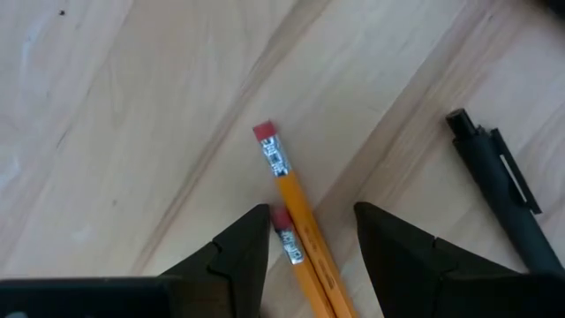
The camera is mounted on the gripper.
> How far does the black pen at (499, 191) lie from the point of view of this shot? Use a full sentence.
In this image, the depth of the black pen at (499, 191) is roughly 9.6 cm.
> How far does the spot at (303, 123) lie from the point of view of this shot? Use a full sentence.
In this image, the depth of the spot at (303, 123) is roughly 10.2 cm.
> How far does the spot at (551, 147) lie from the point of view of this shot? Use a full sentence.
In this image, the depth of the spot at (551, 147) is roughly 9.8 cm.
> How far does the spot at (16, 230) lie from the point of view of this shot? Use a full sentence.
In this image, the depth of the spot at (16, 230) is roughly 11.8 cm.
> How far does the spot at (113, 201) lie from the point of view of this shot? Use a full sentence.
In this image, the depth of the spot at (113, 201) is roughly 11.3 cm.
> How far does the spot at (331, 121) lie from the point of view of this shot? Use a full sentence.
In this image, the depth of the spot at (331, 121) is roughly 10.2 cm.
